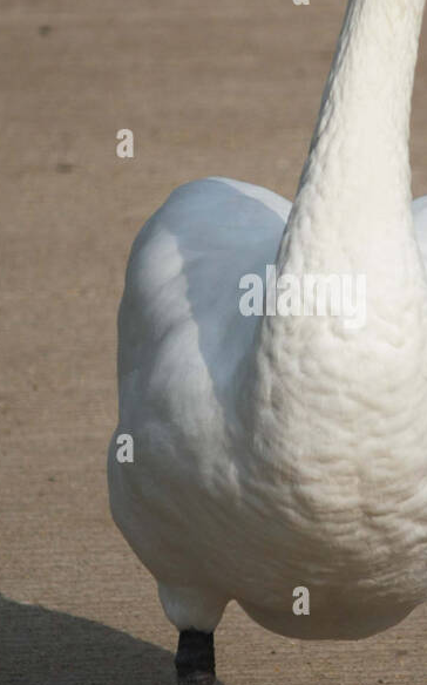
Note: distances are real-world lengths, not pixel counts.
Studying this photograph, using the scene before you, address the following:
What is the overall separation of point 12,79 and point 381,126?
554 centimetres

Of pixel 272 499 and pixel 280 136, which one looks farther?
pixel 280 136

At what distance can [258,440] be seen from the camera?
3312 mm

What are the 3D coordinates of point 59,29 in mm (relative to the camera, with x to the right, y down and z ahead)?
(-703, -1427, 9266)

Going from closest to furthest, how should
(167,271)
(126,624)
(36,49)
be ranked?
1. (167,271)
2. (126,624)
3. (36,49)

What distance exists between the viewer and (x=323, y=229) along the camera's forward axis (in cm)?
331

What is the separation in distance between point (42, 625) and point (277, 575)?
4.78ft

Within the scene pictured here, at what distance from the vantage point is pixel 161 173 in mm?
7648

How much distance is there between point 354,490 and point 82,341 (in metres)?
3.15

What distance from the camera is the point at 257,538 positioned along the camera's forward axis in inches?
135

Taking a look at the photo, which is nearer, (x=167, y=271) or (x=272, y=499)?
(x=272, y=499)

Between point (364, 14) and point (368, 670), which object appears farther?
point (368, 670)

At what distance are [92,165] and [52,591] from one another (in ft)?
10.2

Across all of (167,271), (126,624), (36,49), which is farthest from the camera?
(36,49)

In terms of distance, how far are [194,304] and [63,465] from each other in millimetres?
1965

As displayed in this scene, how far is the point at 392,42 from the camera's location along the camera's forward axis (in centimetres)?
342

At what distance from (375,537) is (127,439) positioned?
0.56 meters

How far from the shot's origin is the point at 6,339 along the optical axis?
6.42 meters

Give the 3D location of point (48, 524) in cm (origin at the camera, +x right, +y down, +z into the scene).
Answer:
(-43, 48, 531)

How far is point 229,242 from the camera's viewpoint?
4.01 meters

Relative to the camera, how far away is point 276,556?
136 inches

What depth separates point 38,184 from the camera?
764cm

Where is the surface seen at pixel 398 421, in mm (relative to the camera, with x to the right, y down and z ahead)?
(300, 129, 3275)
